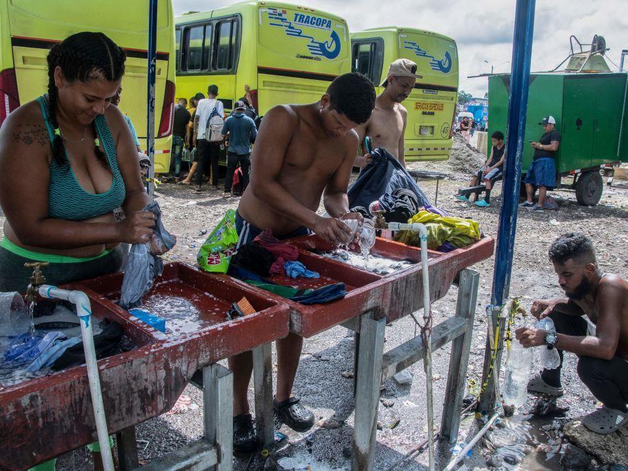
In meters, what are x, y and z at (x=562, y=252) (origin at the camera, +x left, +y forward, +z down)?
(-1.34, 2.83, 0.09)

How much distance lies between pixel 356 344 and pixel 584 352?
4.25 feet

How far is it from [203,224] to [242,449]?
4818mm

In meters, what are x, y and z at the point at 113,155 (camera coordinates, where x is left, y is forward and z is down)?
(0.75, 1.96, -0.30)

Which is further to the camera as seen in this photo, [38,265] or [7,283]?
[7,283]

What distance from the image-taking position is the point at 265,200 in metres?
2.60

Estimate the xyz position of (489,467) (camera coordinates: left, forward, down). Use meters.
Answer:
(-0.93, 2.78, 1.23)

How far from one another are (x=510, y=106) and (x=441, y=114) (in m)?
10.2

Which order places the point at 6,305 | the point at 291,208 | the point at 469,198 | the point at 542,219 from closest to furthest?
the point at 6,305
the point at 291,208
the point at 542,219
the point at 469,198

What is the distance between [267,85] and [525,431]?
26.2ft

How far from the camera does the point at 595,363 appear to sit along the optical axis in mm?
2860

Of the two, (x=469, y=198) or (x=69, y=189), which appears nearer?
(x=69, y=189)

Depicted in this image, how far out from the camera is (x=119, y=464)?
234 centimetres

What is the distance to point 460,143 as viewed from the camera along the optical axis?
16689 mm

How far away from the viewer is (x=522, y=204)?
966 cm

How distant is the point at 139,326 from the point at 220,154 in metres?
9.51

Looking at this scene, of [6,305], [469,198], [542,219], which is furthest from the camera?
[469,198]

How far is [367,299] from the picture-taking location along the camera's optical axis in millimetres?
2088

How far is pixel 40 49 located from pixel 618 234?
8416mm

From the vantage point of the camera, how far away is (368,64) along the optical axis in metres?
12.2

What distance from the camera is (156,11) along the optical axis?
3.28 meters

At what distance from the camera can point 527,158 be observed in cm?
977
